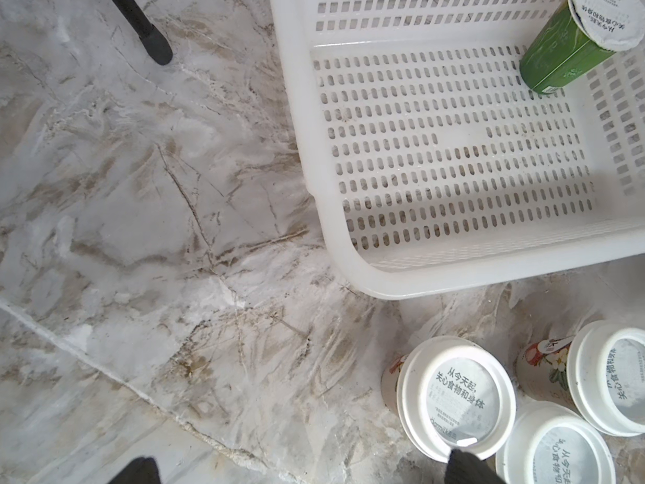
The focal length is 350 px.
[request] I need the distance between the fingertips and the Chobani cup @ <597, 24>. (in m)
[reply] 0.367
[request] Advance the TCP 0.2 metres along its approach direction: would it remain short of the white yogurt cup @ <447, 390>? Answer yes or no.
[reply] no
[request] can u tell if the white yogurt cup @ <447, 390> is left or right of gripper
[reply] right
